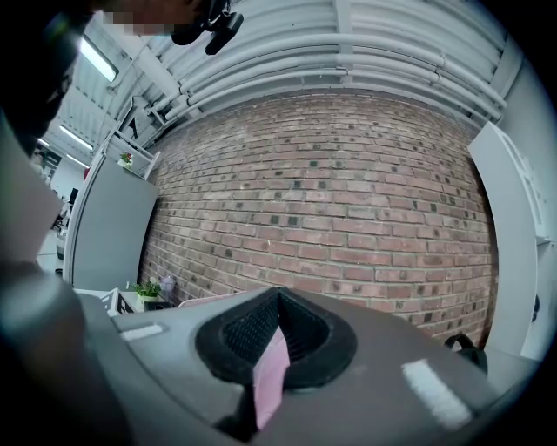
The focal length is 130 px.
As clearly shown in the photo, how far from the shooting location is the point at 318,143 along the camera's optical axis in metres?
0.618

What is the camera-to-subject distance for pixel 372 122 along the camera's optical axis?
1.890 feet

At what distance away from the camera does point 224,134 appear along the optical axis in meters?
0.880

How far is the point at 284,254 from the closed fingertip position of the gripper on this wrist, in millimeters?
409

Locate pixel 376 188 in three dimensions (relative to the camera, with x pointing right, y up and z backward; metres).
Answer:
(0.417, 0.147, -0.478)

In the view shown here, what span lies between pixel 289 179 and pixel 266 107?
78.6cm

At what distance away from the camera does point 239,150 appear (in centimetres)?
75.9

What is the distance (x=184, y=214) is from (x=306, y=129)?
914 millimetres

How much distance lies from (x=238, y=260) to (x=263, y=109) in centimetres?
112.6

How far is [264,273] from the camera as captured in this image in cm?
50.6

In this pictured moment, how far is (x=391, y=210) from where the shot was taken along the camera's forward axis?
43.8 centimetres

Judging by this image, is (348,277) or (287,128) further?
(287,128)

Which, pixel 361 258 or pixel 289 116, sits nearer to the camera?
pixel 361 258

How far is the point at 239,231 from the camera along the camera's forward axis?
59.0 cm

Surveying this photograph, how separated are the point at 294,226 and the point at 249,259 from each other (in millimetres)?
234

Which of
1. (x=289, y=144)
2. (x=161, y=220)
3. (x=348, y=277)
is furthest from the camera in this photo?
(x=161, y=220)

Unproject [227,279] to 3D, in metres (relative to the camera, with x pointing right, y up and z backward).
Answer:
(-0.229, -0.252, -0.539)

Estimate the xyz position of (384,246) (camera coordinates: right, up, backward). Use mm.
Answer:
(396, -91, -413)

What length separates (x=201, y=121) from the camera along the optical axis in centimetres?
113.7

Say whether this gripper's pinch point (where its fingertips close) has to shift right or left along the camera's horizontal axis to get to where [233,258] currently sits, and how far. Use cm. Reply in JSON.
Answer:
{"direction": "left", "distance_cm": 19.6}

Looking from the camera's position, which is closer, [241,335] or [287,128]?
[241,335]

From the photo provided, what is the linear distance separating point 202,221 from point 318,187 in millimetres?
628

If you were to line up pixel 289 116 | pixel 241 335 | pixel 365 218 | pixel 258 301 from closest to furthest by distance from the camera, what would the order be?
1. pixel 241 335
2. pixel 258 301
3. pixel 365 218
4. pixel 289 116

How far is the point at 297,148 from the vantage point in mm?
641

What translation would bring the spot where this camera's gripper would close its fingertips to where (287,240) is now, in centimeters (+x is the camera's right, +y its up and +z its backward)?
(4.2, -1.9, -41.4)

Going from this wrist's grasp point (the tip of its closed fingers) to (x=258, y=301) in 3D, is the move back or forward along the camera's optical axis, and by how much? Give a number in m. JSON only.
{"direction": "back", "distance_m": 0.027}

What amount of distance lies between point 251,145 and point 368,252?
2.756ft
